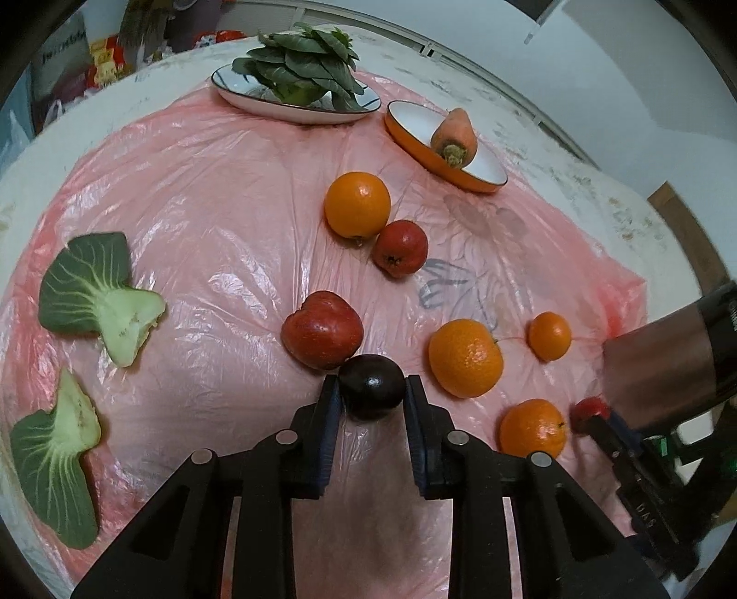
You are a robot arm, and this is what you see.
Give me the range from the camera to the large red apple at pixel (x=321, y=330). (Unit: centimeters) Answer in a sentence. Measured from the camera, the large red apple at pixel (x=321, y=330) is 11.0cm away.
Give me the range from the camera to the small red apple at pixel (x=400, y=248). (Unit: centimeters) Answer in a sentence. Measured from the camera, the small red apple at pixel (x=400, y=248) is 15.4cm away.
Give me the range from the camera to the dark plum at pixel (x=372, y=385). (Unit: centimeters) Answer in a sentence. Measured from the camera, the dark plum at pixel (x=372, y=385) is 10.7cm away.
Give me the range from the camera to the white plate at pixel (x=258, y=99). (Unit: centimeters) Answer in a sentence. Measured from the camera, the white plate at pixel (x=258, y=99) is 17.5cm away.
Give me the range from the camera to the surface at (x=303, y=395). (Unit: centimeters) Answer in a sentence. Measured from the camera, the surface at (x=303, y=395) is 11.4cm away.
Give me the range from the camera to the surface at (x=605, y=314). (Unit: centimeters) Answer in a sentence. Measured from the camera, the surface at (x=605, y=314) is 30.3cm away.
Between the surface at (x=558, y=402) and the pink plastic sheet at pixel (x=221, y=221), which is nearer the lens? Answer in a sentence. Of the pink plastic sheet at pixel (x=221, y=221) and the surface at (x=558, y=402), the shallower in depth is the pink plastic sheet at pixel (x=221, y=221).
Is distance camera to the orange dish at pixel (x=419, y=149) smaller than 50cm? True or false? True
